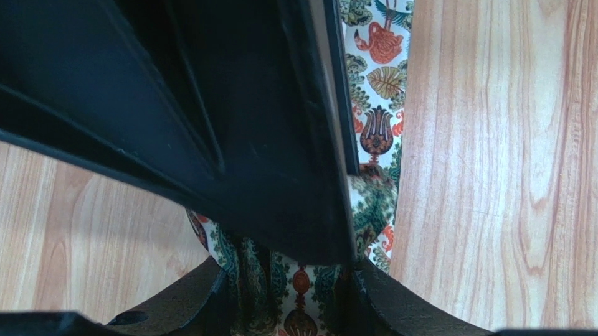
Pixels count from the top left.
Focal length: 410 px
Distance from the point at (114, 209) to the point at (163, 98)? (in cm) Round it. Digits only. 12
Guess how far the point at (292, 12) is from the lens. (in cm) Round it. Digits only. 5
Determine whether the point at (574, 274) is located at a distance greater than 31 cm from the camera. No.
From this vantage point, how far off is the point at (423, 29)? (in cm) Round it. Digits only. 17
